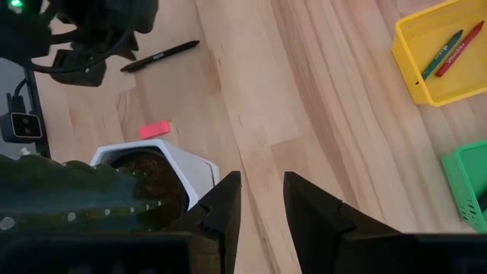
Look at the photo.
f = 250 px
My hand camera: how far up or down to the green crayon at <457, 36> from my aim, in centimeters? Use signs: + is down.

-6.8

Is the red crayon at <475, 30> less than 20cm from where the fingers end?

No

To get my fingers lined up with the green crayon at <457, 36>, which way and how far do I move sideways, in centimeters? Positive means right.

+27.7

Which way must you shift to be aligned with the black pen at <138, 65>: left or right?

left

Looking at this wrist-camera photo, should the end effector go up or down to be pointed right at the black pen at <138, 65>?

up

